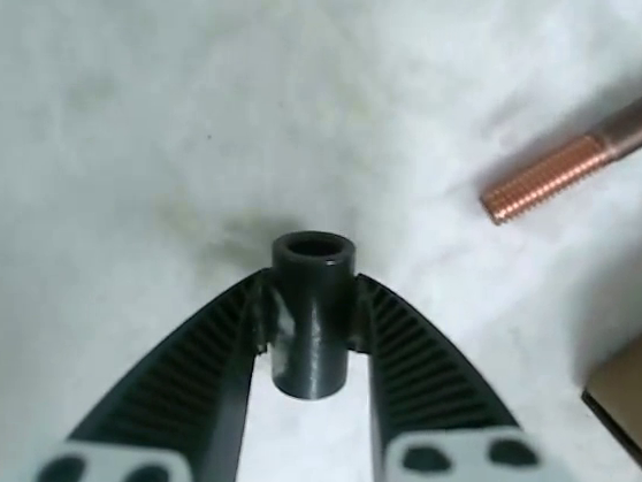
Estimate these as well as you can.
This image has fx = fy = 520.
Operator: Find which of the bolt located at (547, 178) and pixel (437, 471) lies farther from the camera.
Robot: That would be the bolt located at (547, 178).
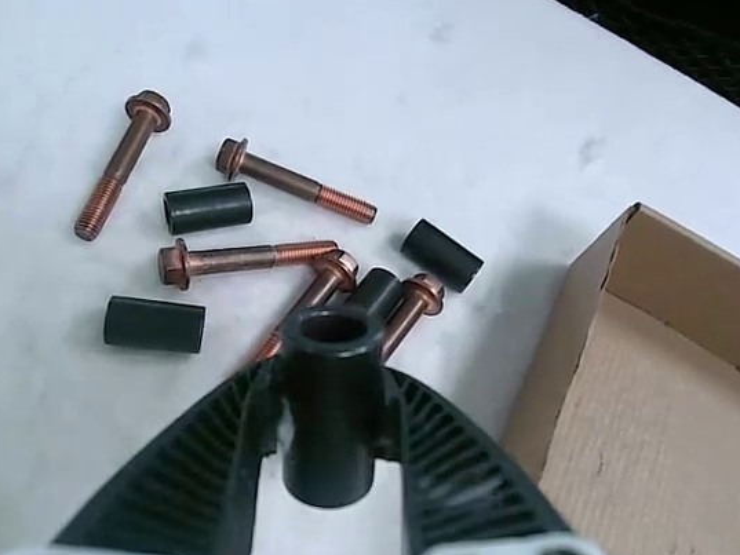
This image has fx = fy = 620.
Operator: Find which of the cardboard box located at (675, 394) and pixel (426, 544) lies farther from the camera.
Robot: That would be the cardboard box located at (675, 394).
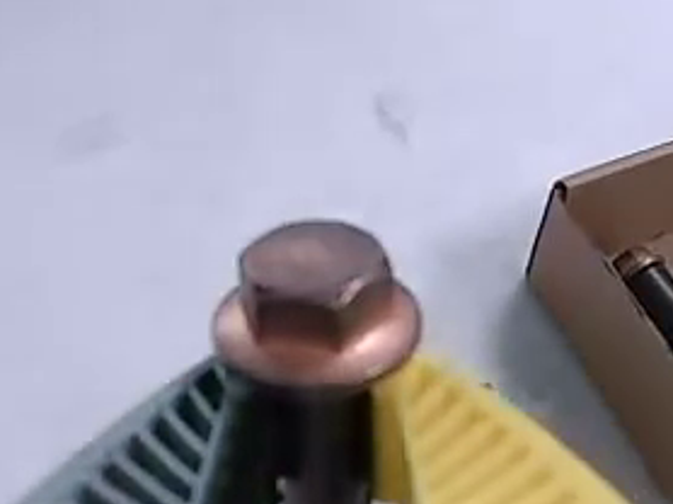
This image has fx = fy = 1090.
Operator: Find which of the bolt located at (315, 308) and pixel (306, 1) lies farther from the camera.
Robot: That would be pixel (306, 1).
